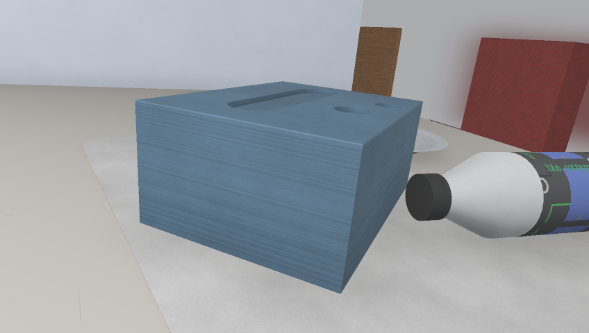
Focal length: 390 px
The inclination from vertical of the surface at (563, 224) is 23°.
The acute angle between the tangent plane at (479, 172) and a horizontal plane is 33°.
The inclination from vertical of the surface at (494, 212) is 4°.
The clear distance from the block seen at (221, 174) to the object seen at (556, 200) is 10 millimetres.
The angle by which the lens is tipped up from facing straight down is 72°.
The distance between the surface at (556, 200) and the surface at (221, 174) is 207 millimetres.
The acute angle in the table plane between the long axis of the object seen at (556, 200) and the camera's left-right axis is 16°.
